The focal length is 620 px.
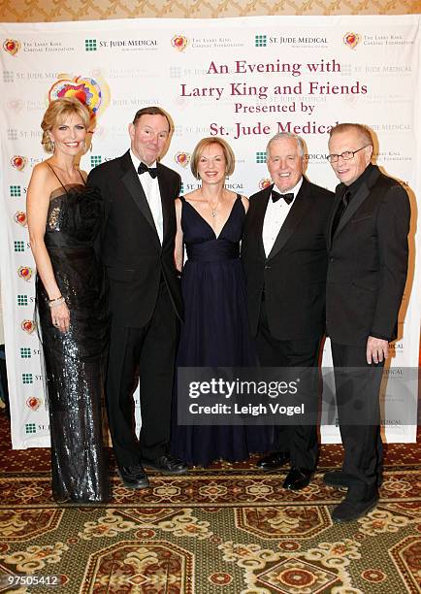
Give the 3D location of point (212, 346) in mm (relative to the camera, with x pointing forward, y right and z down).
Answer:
(3275, 13, 263)

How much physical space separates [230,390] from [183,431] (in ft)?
1.11

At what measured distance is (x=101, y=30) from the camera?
350 centimetres

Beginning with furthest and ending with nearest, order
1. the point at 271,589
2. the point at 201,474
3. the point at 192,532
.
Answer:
the point at 201,474 → the point at 192,532 → the point at 271,589

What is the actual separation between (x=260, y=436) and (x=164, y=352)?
75 centimetres

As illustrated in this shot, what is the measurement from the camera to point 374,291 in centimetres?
264

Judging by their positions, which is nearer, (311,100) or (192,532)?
(192,532)

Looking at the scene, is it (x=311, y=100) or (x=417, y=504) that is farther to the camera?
(x=311, y=100)

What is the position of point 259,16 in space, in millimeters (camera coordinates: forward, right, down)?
(3547, 279, -1599)

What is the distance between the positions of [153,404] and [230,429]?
0.45 metres

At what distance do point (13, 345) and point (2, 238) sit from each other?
64 centimetres

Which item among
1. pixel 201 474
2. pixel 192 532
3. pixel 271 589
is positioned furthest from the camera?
pixel 201 474

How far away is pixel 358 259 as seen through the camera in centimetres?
264

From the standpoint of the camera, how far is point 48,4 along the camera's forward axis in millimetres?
3668

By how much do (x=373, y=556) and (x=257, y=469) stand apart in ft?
3.13

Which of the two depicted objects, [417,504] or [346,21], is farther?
[346,21]

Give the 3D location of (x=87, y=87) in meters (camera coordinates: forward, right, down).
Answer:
(3.54, -0.70, -1.19)

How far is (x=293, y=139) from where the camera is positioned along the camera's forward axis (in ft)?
9.75

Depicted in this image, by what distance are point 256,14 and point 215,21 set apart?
303 millimetres

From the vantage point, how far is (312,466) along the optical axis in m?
3.13

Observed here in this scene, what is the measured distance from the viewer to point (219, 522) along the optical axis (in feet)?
8.95

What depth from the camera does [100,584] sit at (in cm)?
229

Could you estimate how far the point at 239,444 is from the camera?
11.1 ft
